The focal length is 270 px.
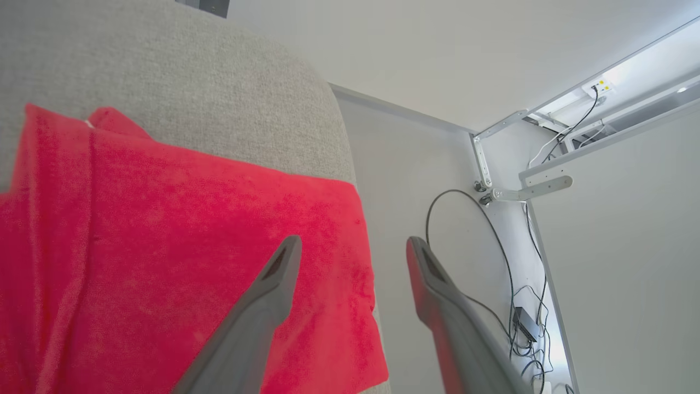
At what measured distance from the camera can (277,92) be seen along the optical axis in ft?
0.921

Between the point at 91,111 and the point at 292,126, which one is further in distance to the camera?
the point at 292,126

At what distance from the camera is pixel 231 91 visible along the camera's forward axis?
0.805 feet

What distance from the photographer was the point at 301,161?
0.843 feet

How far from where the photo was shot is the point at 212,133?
220 mm

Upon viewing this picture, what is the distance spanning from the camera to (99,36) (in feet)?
0.630

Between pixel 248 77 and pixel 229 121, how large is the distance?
0.058 meters

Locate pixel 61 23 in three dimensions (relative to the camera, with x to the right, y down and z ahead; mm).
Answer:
(-207, -123, 179)

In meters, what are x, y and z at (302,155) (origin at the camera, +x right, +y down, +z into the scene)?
(-0.047, -0.038, 0.262)

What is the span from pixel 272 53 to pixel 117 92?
15.8 centimetres

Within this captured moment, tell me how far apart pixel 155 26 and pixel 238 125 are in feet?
0.346

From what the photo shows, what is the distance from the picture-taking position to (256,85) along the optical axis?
267 mm

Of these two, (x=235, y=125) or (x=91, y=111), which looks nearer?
(x=91, y=111)

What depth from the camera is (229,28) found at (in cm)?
26.5

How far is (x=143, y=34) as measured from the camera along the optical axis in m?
0.212

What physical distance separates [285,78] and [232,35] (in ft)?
0.208

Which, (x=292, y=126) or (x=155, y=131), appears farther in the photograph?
(x=292, y=126)

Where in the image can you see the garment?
(192, 246)
